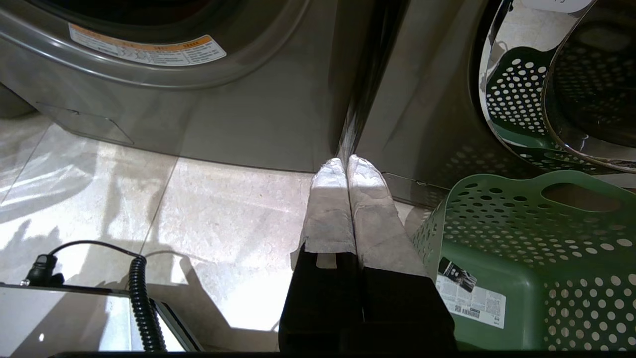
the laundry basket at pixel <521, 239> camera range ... 24.4 inches
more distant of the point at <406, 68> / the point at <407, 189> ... The point at <407, 189>
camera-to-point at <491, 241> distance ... 26.1 inches
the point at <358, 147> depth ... 24.4 inches
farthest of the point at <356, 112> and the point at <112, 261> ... The point at <112, 261>
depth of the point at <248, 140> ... 25.3 inches
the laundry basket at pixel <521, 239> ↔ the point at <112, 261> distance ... 32.8 inches
